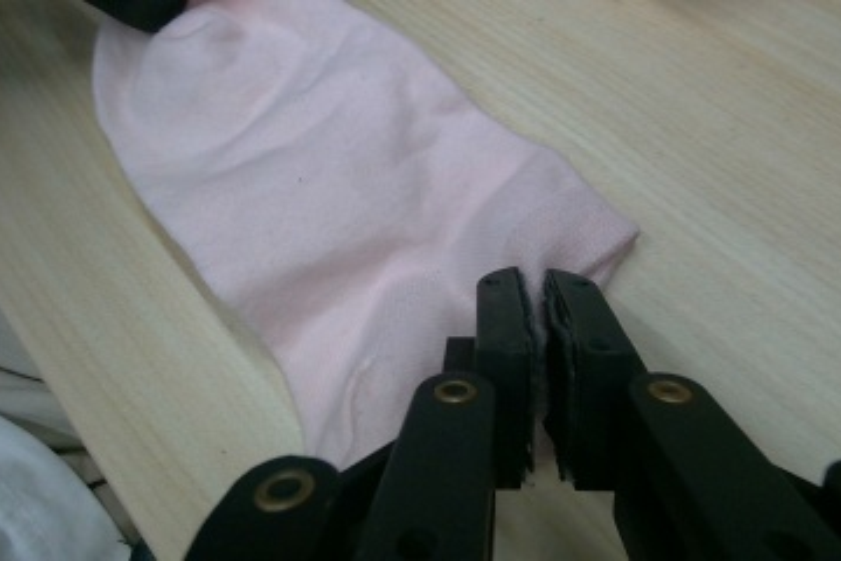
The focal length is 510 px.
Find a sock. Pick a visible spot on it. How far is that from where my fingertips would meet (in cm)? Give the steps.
Where the fingertips would meet: at (527, 319), depth ≈ 11.2 cm
Sock: at (342, 192), depth ≈ 12.7 cm
Forward = object depth - fingertip depth = 12.7 - 11.2 = 1.5 cm
Right of the fingertips ≈ -4.5 cm
Down from the fingertips ≈ -3.1 cm
Total distance = √(forward² + right² + down²) = √(1.5² + (-4.5)² + (-3.1)²) = 5.7 cm
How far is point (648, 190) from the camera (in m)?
0.126
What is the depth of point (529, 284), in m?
0.098
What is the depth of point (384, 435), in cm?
9.2
